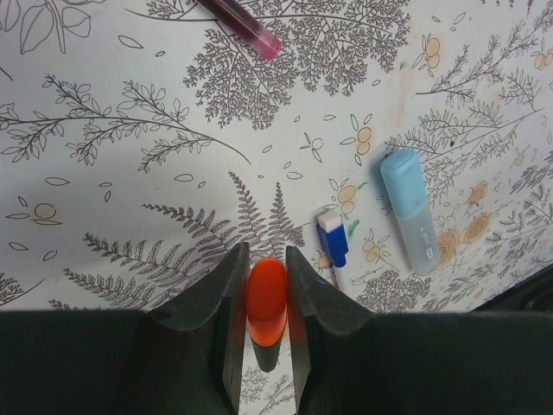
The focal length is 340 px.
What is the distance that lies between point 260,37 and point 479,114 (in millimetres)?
171

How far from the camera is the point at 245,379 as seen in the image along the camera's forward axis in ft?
0.792

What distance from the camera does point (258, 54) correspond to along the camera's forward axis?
0.149 m

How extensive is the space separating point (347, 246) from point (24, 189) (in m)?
0.168

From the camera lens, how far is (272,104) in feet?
0.531

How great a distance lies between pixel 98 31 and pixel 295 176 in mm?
109

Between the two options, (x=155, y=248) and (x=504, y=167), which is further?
(x=504, y=167)

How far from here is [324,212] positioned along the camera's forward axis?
0.675ft

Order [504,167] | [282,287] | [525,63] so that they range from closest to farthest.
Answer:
[282,287]
[525,63]
[504,167]

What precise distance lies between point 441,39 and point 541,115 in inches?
5.34

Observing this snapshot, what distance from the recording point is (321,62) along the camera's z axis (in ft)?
0.536

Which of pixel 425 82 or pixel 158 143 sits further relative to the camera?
pixel 425 82

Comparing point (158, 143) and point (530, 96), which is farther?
point (530, 96)

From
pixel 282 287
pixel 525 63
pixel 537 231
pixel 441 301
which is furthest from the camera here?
pixel 537 231

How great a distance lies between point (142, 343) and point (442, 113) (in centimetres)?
23.0

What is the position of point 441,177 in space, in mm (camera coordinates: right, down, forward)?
(122, -23, 239)

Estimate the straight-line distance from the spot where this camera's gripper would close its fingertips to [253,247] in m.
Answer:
0.046

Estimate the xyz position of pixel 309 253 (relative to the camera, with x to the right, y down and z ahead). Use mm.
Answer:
(25, 27, 215)

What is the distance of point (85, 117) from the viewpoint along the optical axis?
0.429 feet

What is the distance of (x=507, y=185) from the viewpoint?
281 millimetres

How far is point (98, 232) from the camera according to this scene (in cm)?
15.2

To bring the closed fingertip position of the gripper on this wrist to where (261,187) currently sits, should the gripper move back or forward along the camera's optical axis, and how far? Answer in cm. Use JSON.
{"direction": "forward", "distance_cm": 2.9}

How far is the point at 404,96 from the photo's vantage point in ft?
0.636

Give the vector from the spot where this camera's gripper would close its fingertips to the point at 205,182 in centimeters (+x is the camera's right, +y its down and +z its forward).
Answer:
(-3.0, -3.1, 1.5)

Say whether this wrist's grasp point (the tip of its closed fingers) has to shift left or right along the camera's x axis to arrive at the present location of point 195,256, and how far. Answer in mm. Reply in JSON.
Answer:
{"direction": "left", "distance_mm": 38}

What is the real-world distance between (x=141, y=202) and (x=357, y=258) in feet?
0.494

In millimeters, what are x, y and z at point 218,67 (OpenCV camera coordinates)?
(-22, -61, 144)
